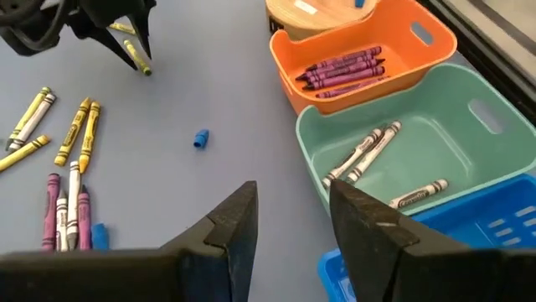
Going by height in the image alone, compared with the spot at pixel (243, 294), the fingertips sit higher.
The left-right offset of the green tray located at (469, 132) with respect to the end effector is 16.3 centimetres right.
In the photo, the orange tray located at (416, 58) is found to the right of the gripper.
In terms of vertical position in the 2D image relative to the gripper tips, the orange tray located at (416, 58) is further up.
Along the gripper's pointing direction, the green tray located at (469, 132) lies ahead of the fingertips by 12.7 centimetres.
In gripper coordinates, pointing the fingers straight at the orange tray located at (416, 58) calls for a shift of 14.6 centimetres right and 4.5 centimetres up.
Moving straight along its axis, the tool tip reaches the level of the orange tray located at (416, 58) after 20.3 centimetres.
